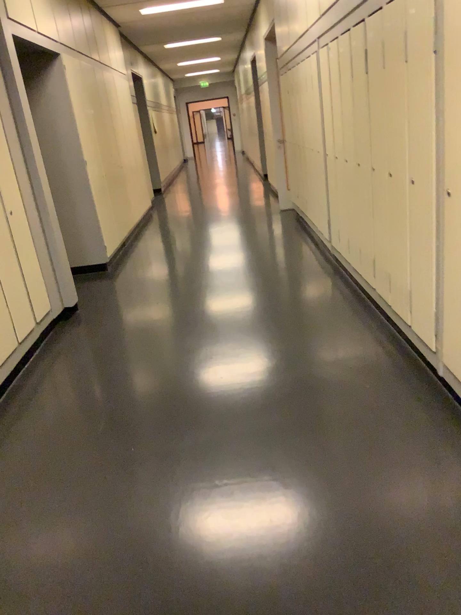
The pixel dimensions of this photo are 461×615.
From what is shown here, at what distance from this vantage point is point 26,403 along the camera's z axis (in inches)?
113

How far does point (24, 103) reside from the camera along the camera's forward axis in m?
3.73

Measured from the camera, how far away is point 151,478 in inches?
84.3

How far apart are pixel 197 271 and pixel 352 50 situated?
8.11ft

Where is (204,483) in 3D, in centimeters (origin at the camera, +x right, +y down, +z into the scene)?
(-10, 74, 207)

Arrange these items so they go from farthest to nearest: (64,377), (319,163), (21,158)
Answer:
(319,163) → (21,158) → (64,377)

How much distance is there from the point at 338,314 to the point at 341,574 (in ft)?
7.06

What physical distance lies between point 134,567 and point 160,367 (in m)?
1.48

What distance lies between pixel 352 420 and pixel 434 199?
3.41ft

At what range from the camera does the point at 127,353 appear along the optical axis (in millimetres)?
3365

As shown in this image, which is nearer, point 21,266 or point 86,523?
point 86,523

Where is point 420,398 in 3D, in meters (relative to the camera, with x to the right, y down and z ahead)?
(0.92, 0.47, 2.45)

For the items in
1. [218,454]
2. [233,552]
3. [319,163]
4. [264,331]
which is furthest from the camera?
[319,163]

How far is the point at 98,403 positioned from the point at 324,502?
55.4 inches

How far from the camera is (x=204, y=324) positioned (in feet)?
12.1

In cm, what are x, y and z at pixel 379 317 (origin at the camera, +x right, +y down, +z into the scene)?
(101, 11, 341)

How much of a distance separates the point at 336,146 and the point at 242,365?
1.89 m

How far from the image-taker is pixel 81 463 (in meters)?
2.30

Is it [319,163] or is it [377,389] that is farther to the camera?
[319,163]

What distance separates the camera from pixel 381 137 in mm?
2766

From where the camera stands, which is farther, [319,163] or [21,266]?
[319,163]

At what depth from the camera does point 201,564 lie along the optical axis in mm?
1687

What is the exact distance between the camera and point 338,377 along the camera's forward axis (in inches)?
107
